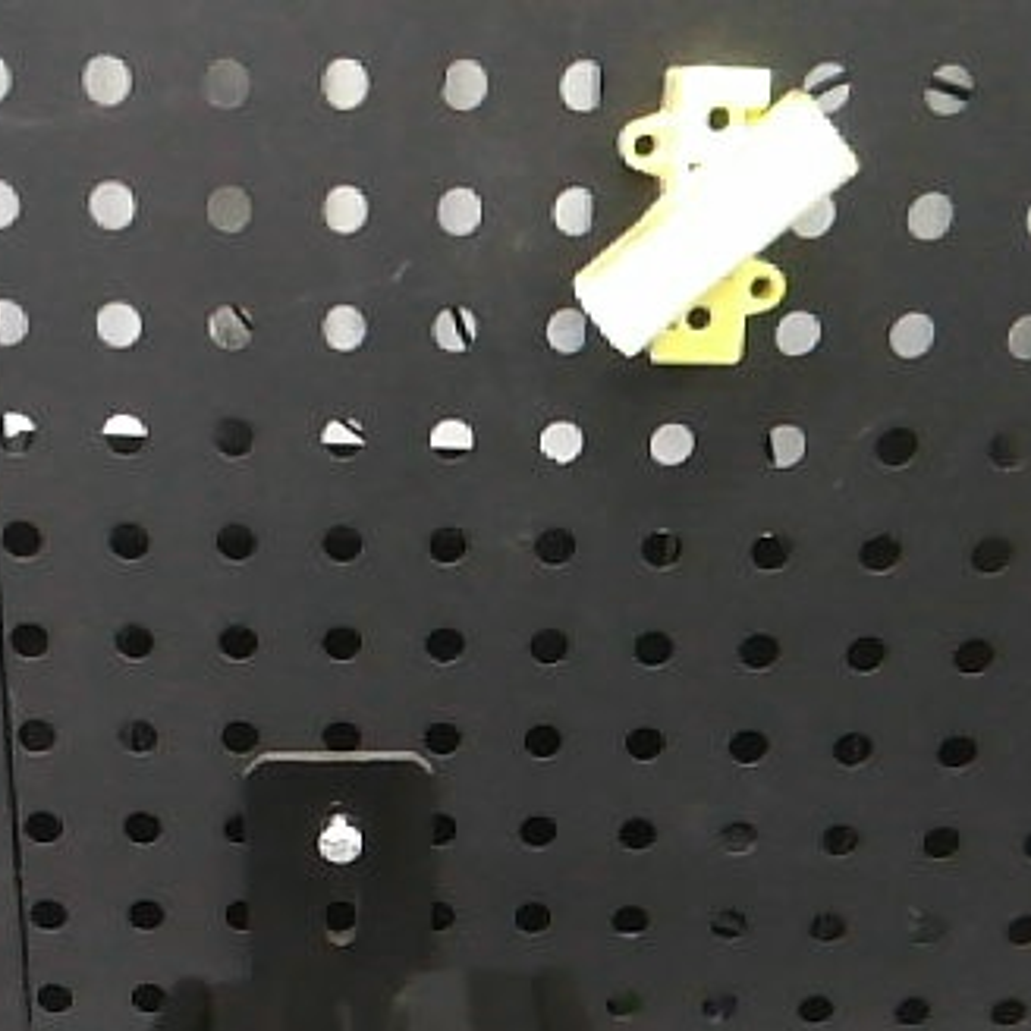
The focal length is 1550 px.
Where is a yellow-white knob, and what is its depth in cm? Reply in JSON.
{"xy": [715, 212], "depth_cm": 19.6}
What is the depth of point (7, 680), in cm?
23.9
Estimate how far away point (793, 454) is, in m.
0.227
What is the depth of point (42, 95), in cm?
20.8
